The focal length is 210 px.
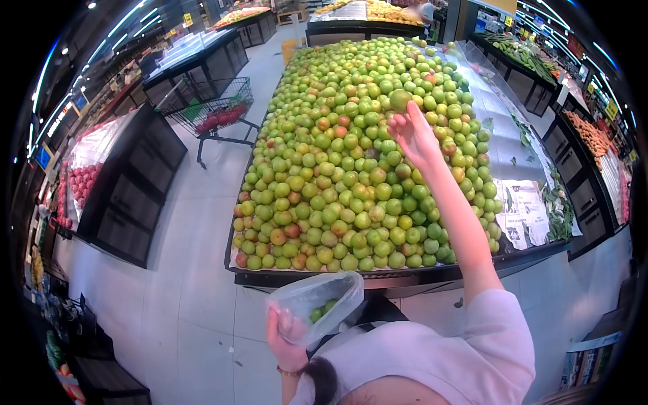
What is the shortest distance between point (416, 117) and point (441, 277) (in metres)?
0.497

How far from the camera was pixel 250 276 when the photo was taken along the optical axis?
0.574 m

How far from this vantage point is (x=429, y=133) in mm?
299

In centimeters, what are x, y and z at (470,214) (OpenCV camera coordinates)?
(25.0, 0.9, 30.1)

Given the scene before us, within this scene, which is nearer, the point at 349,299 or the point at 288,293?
the point at 288,293

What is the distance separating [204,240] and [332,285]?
1.427 metres

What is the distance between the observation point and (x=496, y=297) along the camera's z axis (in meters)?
0.195

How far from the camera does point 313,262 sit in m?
0.493

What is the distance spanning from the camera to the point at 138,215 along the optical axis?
1.344 m

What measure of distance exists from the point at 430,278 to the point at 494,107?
70.4cm

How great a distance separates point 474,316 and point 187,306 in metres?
1.807

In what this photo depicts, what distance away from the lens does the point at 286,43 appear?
1988mm

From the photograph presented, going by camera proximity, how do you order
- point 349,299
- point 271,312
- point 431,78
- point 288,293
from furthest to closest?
point 431,78 → point 349,299 → point 288,293 → point 271,312

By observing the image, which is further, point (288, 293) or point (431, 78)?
point (431, 78)

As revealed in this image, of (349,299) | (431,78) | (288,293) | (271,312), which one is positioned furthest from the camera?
(431,78)

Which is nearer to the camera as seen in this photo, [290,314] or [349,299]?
[290,314]

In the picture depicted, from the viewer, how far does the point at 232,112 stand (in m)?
1.428

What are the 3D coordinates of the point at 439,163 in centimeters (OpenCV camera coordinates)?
(18.6, -7.6, 30.4)

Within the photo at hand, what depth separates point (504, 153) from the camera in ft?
1.803

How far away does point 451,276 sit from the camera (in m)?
0.554

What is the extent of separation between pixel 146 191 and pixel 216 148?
0.896 metres

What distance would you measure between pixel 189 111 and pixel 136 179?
0.837m

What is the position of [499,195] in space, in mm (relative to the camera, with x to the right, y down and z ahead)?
(560, -45, 501)
